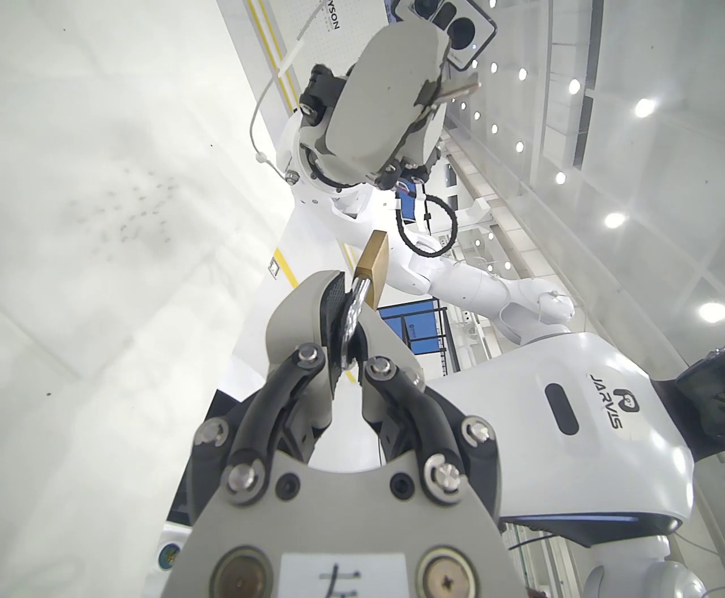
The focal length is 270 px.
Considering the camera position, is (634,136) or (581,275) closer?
(634,136)

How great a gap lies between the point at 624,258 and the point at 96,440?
5531 millimetres

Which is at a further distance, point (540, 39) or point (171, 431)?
point (540, 39)

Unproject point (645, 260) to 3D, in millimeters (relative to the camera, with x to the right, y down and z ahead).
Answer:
(4005, -523, 3424)

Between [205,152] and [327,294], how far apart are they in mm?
378

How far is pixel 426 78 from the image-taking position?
0.094m

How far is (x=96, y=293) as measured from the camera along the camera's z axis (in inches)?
8.34

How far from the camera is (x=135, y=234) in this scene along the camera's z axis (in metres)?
0.252

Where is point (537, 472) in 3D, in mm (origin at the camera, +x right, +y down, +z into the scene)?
(240, 225, 335)

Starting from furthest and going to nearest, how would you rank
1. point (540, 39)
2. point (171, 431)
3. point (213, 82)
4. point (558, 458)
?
point (540, 39), point (213, 82), point (558, 458), point (171, 431)

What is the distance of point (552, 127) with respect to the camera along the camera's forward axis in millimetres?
4224

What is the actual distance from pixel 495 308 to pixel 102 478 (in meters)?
0.598

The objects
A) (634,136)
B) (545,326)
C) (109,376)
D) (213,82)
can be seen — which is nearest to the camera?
(109,376)

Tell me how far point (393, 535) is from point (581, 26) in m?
5.634

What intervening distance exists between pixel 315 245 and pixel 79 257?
8.737 feet

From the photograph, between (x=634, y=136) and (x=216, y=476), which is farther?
(x=634, y=136)

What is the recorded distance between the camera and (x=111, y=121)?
23.7cm

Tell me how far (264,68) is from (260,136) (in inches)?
92.71

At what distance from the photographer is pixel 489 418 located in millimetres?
397

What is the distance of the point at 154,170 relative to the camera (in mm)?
283

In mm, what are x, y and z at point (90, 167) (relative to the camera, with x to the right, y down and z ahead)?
(-224, -112, 216)

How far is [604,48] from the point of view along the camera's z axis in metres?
3.007

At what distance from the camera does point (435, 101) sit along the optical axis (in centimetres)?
9.6
